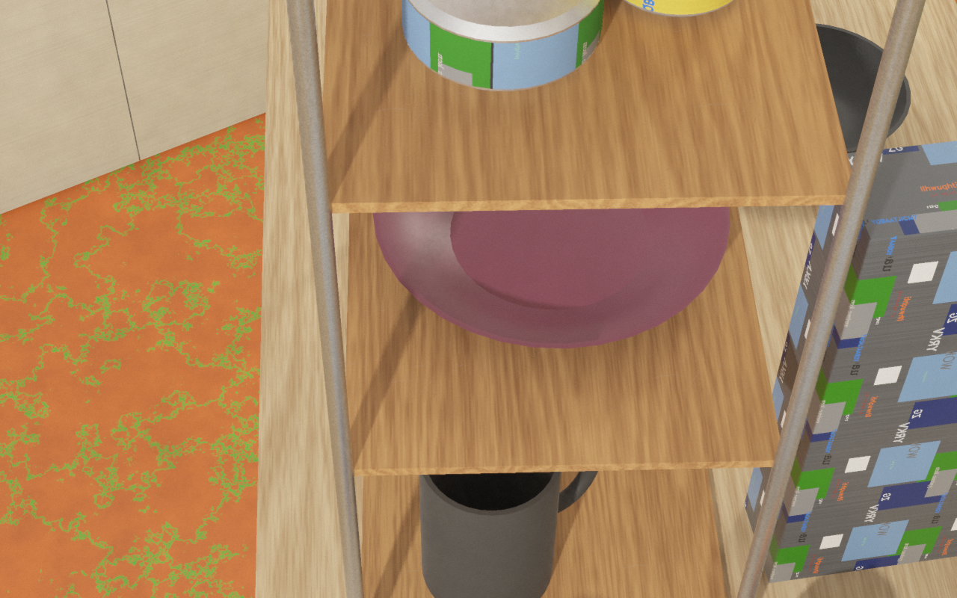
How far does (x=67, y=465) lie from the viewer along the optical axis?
1946mm

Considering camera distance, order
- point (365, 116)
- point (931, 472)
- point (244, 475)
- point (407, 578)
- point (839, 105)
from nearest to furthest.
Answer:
point (365, 116), point (931, 472), point (407, 578), point (839, 105), point (244, 475)

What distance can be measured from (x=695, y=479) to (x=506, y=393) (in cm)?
23.3

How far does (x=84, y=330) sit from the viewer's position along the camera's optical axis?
2076 millimetres

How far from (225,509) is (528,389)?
1159 mm

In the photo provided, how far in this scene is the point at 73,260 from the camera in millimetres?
2149

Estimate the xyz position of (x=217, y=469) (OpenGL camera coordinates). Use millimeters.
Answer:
(-308, -201, -1945)

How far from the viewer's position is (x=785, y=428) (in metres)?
0.764

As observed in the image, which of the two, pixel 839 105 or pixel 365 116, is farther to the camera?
pixel 839 105

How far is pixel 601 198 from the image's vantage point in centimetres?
64.2

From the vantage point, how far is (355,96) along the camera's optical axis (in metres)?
0.677

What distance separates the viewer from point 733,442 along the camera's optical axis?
794 millimetres

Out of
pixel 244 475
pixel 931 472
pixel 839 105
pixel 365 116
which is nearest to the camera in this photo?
pixel 365 116

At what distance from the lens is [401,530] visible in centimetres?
97.6

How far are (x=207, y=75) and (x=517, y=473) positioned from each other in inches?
54.75

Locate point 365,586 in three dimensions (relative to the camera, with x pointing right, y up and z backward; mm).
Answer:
(-65, -167, -952)

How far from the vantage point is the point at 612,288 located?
33.45 inches

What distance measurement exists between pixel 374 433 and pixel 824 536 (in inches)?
11.37

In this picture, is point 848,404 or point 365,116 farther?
point 848,404

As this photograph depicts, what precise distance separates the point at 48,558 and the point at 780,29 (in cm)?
137.6

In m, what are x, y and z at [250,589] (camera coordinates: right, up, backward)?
(-0.256, -0.326, -1.843)

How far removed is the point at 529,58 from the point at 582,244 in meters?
0.221
